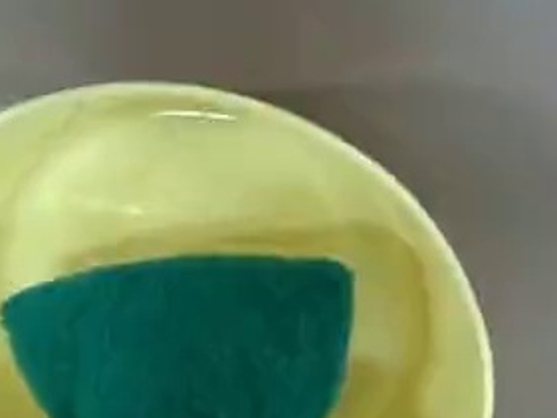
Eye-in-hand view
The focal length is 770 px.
I want to know how far the sponge at pixel x=181, y=367 is from the camera. 12.7cm
How far away does the spot at x=143, y=377 sit from the point where this was shot? 12.6cm
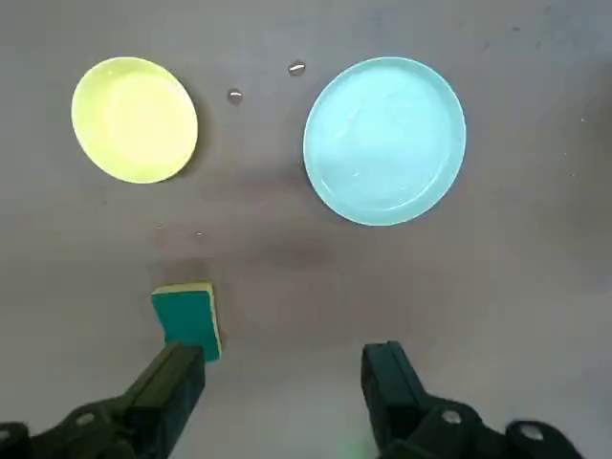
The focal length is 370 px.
I want to know how far the sponge at pixel x=187, y=317 is from the camera. 45.1cm
How far away does the spot at x=596, y=183 sit from the point where this was shot? 46.3cm
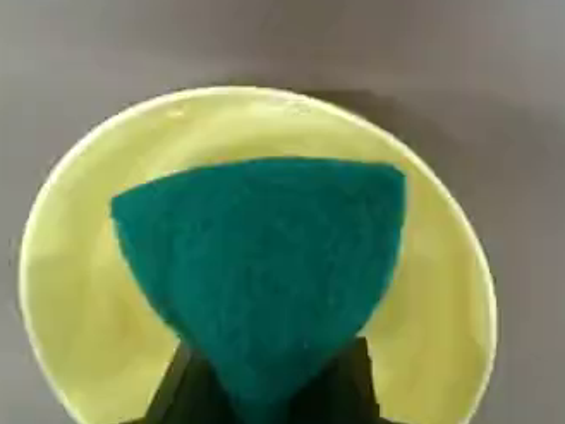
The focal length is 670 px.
I want to know how far the sponge at pixel x=260, y=261 is from the camera. 12.8cm
How far away does the small yellow dish at pixel x=71, y=275 sit from the point where this was shot? 18.3cm
